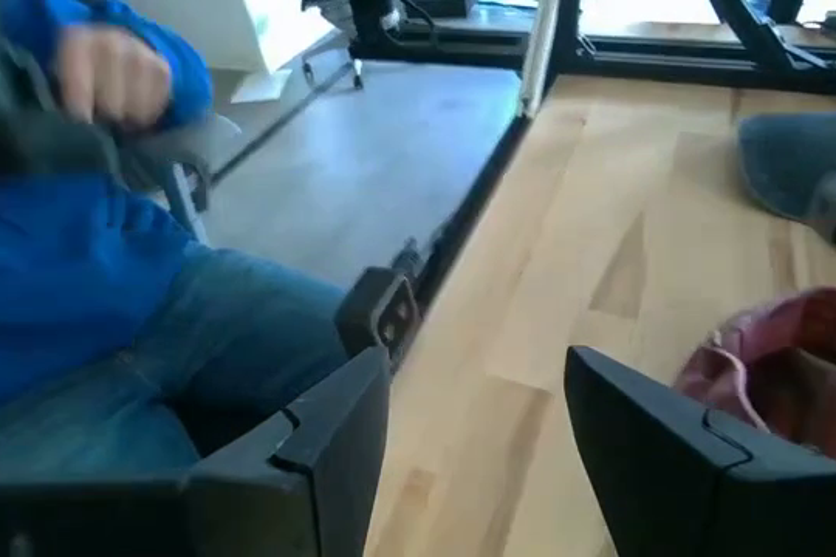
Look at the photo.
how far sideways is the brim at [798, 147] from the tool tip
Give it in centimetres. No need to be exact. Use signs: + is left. -26
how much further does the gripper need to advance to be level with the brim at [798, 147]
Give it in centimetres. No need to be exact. 29
